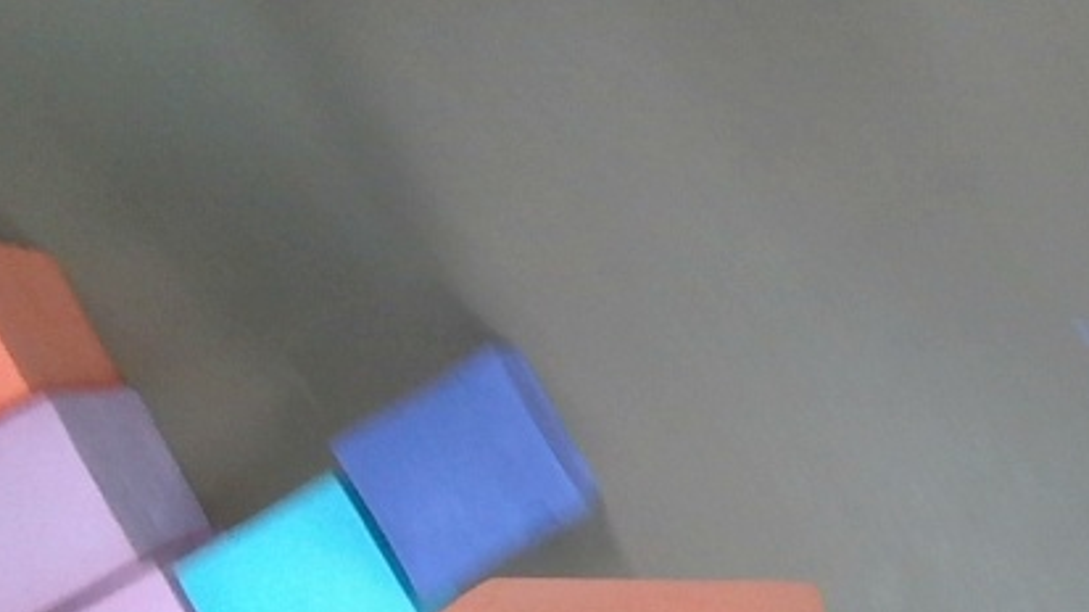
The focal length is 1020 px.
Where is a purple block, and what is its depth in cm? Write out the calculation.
Location: (67, 491)
Edge pixels: (1, 420), (90, 588)
Span in pixels = √((90 - 1)² + (588 - 420)²) = 190 px
Actual span ≈ 6.1 cm
Distance = focal length × actual span / span in pixels = 1020 × 6.1 / 190 = 32.7 cm
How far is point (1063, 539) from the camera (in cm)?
40.0
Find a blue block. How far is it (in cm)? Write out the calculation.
Location: (465, 473)
Edge pixels: (420, 393), (515, 552)
Span in pixels = √((515 - 420)² + (552 - 393)²) = 185 px
Actual span ≈ 6.0 cm
Distance = focal length × actual span / span in pixels = 1020 × 6.0 / 185 = 33.1 cm
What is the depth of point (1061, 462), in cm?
40.1
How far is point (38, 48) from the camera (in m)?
0.387
